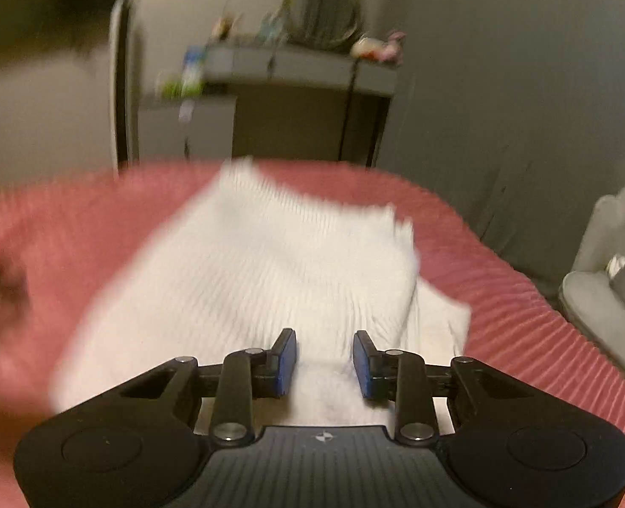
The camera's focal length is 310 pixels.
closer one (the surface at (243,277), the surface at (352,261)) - the surface at (243,277)
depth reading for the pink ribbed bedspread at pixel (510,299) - 27.3 centimetres
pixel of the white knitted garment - (252,269)
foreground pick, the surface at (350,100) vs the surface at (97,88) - the surface at (97,88)
